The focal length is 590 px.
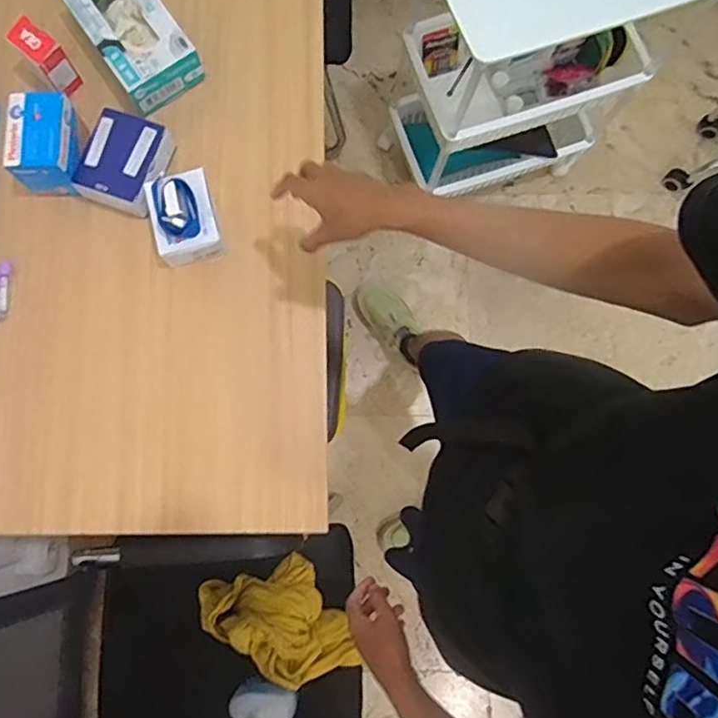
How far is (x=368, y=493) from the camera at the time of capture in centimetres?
147.2

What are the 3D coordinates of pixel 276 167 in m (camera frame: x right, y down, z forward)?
(-0.118, -0.270, 0.814)

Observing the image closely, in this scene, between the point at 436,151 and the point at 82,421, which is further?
the point at 436,151

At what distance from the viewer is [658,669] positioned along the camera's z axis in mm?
280

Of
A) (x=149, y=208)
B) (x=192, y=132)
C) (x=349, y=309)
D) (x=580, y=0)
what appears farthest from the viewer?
(x=349, y=309)

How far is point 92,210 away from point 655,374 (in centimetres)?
121.7

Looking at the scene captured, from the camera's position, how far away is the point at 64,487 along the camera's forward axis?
0.739 m

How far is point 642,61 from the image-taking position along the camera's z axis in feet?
3.979

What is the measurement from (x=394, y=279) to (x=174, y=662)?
3.206 feet

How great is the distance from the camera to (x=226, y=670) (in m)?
1.075

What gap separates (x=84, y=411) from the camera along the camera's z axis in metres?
0.764

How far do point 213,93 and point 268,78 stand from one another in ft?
0.272

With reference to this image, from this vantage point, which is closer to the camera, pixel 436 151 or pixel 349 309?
pixel 436 151

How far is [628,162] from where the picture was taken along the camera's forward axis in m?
1.604

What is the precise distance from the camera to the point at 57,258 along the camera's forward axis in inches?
30.67

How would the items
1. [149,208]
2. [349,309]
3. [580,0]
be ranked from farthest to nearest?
[349,309], [580,0], [149,208]

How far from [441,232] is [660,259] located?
0.170 metres

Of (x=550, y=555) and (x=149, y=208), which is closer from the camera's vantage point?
(x=550, y=555)

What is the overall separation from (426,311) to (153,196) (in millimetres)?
936

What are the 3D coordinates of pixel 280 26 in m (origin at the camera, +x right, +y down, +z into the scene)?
(-0.117, -0.489, 0.845)

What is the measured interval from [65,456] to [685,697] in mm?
716

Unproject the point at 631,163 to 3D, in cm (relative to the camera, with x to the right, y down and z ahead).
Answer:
(71.6, -51.9, 160.2)

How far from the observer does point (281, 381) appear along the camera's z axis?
2.553 ft
